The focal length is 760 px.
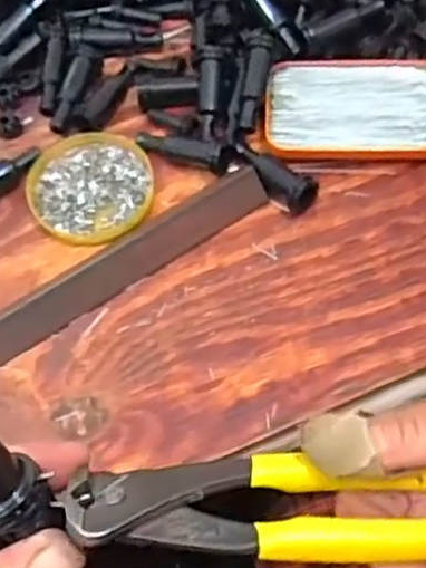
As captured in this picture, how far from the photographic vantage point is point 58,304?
0.491m

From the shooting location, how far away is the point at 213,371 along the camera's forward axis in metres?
0.465

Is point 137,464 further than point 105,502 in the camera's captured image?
Yes

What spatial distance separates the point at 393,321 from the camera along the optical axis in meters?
0.468

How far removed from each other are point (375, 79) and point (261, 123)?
8.8cm

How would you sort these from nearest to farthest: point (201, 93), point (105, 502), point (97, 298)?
1. point (105, 502)
2. point (97, 298)
3. point (201, 93)

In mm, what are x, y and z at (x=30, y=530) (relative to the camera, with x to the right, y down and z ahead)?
(-57, 77, 237)

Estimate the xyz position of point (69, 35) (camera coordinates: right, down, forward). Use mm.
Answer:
(-103, -180, 582)

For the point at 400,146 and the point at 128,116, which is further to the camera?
the point at 128,116

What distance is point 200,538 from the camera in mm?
236

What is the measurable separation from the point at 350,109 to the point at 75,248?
8.37 inches

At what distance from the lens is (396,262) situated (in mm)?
492

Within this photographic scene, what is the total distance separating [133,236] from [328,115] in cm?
16.1

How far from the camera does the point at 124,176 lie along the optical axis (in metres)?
0.541

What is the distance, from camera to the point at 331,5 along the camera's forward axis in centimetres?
56.1

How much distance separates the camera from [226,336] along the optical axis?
477 millimetres

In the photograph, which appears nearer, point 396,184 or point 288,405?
point 288,405

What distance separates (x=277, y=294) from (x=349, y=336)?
2.20 inches

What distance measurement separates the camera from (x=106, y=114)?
56.3 cm

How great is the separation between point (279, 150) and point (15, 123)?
7.61 inches

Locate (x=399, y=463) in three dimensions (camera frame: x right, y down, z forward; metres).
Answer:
(0.064, 0.061, 0.249)

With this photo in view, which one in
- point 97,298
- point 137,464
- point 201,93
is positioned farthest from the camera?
point 201,93

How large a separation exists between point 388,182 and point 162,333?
0.188 metres
